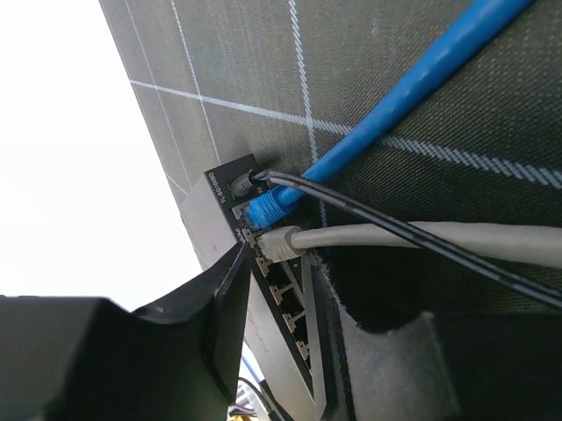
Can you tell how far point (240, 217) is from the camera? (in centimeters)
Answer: 15.5cm
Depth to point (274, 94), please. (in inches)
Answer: 4.9in
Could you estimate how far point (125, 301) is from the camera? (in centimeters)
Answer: 51.0cm
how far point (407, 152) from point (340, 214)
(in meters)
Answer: 0.041m
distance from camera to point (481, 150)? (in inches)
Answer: 2.6in
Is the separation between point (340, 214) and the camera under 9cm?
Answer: no
